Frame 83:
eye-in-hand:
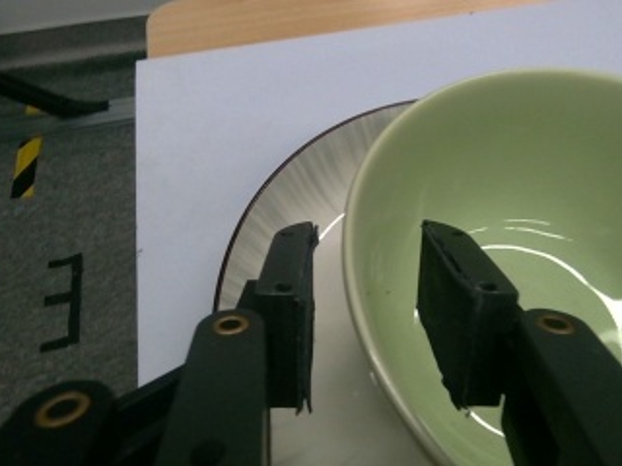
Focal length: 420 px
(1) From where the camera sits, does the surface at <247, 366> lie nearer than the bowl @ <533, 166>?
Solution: Yes
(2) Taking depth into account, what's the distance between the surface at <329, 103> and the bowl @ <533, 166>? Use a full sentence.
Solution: The vector from the surface at <329, 103> to the bowl @ <533, 166> has a length of 10.7 cm.
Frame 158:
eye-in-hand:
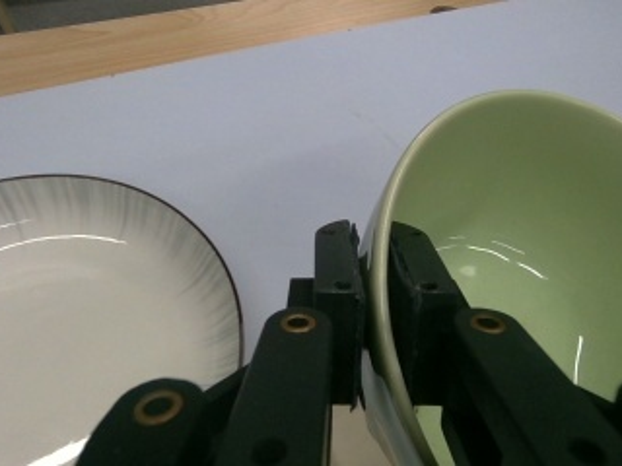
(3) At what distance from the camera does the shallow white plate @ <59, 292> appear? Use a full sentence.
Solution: The shallow white plate @ <59, 292> lies at roughly 20.7 cm from the camera.
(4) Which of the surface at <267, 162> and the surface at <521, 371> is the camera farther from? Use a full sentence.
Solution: As for the surface at <267, 162> and the surface at <521, 371>, the farther away is the surface at <267, 162>.
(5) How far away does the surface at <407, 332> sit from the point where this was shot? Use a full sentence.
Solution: The surface at <407, 332> appears at a camera distance of 7.7 cm.
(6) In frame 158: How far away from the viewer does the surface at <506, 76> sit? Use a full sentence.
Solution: Relative to the camera, the surface at <506, 76> sits at a depth of 36.8 cm.
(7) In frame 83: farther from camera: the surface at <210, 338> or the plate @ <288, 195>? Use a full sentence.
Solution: Between the plate @ <288, 195> and the surface at <210, 338>, the one that lies farther from the camera is the plate @ <288, 195>.
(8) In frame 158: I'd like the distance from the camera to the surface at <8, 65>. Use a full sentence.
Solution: The surface at <8, 65> sits 31.8 cm from the camera.
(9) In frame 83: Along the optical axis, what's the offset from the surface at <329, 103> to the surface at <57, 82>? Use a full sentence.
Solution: Seen from the camera, the surface at <57, 82> lies further off than the surface at <329, 103> by about 106.8 cm.
